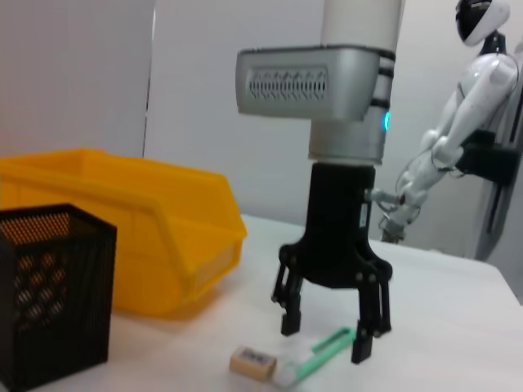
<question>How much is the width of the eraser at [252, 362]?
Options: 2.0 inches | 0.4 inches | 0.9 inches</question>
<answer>0.9 inches</answer>
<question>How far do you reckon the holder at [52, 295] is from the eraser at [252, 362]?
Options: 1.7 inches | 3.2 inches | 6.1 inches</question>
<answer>6.1 inches</answer>
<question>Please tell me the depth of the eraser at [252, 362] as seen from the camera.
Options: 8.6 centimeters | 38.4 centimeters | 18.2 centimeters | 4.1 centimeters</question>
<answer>38.4 centimeters</answer>
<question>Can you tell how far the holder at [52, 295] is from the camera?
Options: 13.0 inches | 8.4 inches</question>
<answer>13.0 inches</answer>
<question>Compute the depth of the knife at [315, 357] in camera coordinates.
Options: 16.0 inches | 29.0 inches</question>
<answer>16.0 inches</answer>
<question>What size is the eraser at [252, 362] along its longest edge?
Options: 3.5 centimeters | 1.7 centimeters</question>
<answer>3.5 centimeters</answer>
